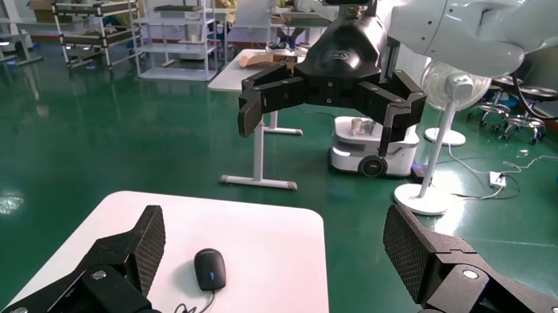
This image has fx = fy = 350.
Measured across, the small black mouse comes to 5 centimetres.
The image puts the small black mouse at a depth of 63 centimetres.
